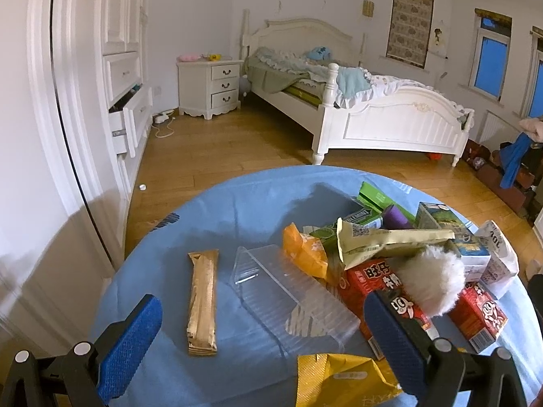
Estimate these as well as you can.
To place the yellow bag at pixel 336,390 at the white fluffy ball, the robot would have to move it horizontally to the right in the image.
Toward the orange wrapper at pixel 304,248, the yellow bag at pixel 336,390 needs a camera-frame move of 1.2 centimetres left, 8.8 centimetres up and 8.1 centimetres forward.
To place the yellow bag at pixel 336,390 at the gold bar wrapper at pixel 203,302, the robot would have to move it horizontally to the left in the image.
The way the gold bar wrapper at pixel 203,302 must go, vertically in the frame, to land at the yellow bag at pixel 336,390 is down.
The way the white fluffy ball must go, vertically in the frame, to land at the yellow bag at pixel 336,390 is down.
